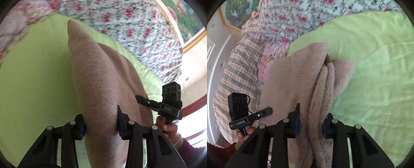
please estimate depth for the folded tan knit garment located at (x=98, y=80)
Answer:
8.2cm.
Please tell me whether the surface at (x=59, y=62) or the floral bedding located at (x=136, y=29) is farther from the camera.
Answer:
The floral bedding located at (x=136, y=29).
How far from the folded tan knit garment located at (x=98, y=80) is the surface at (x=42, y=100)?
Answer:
14.9cm.
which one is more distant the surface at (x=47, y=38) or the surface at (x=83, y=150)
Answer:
The surface at (x=47, y=38).
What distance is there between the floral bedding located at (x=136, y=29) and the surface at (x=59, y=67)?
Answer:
34.3cm.
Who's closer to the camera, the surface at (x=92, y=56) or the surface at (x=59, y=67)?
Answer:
The surface at (x=92, y=56).
